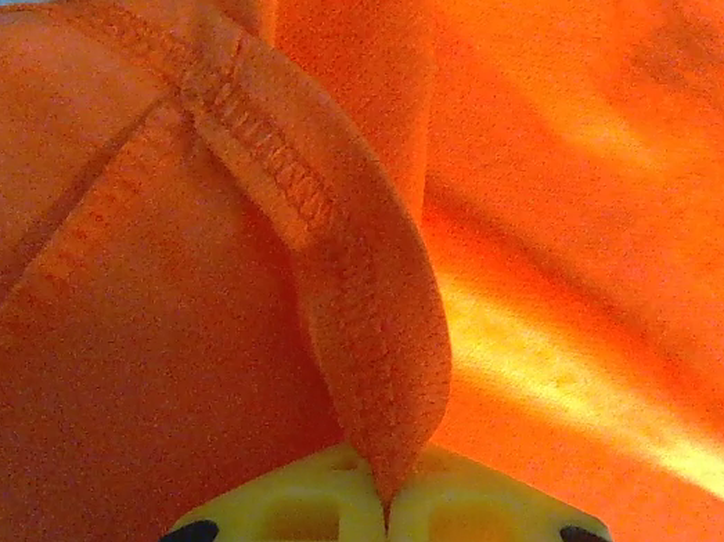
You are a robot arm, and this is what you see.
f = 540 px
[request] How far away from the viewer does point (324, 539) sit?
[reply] Around 7.2 cm.
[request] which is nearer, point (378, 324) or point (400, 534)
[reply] Point (400, 534) is the nearer one.
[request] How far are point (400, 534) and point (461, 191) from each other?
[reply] Close to 9.6 cm.
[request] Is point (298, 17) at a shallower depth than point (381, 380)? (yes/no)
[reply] No.
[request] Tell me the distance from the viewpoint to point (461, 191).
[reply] 14.0 cm or so.
